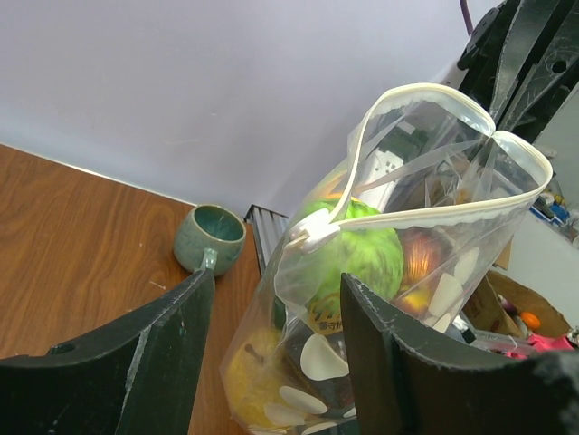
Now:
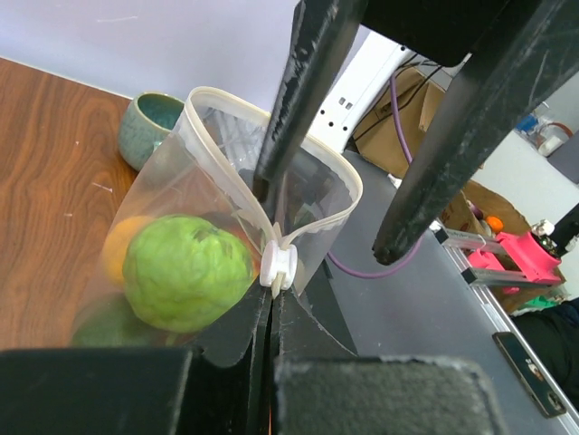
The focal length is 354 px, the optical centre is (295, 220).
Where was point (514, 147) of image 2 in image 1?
[545, 239]
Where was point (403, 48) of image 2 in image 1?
hidden
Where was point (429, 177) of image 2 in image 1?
moved
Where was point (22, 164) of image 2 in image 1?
[97, 264]
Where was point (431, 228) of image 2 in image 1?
[458, 327]
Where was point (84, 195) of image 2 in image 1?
[143, 292]
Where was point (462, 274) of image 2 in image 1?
hidden
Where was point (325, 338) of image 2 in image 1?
on the gripper
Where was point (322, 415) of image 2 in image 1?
on the gripper
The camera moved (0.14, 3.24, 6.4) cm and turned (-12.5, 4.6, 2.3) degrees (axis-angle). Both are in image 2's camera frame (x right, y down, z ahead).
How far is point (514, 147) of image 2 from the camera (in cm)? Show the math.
In image 1: (545, 239)
Lens distortion: small
Corrected for the turn = (545, 239) rotated by (12.5, -4.6, -2.3) degrees = (507, 153)
Shift in x = 507 - 514 = -7 px, too small to triangulate
Depth ≈ 219.5 cm
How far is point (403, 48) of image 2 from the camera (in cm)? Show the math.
In image 1: hidden, so can't triangulate
Depth ≈ 40.3 cm
